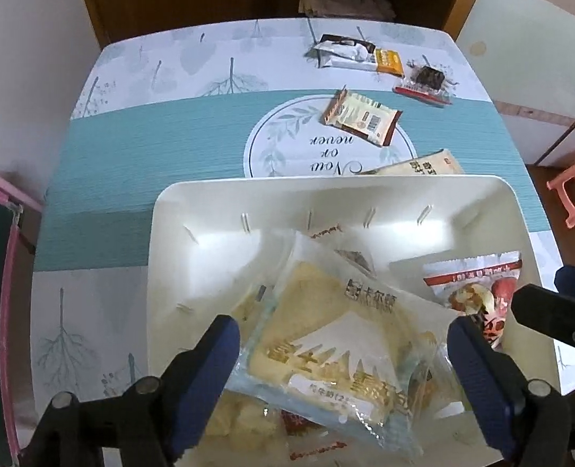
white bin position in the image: (172,247)
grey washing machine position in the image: Can't see any grey washing machine
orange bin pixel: No orange bin in this image
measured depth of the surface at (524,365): 21.9 cm
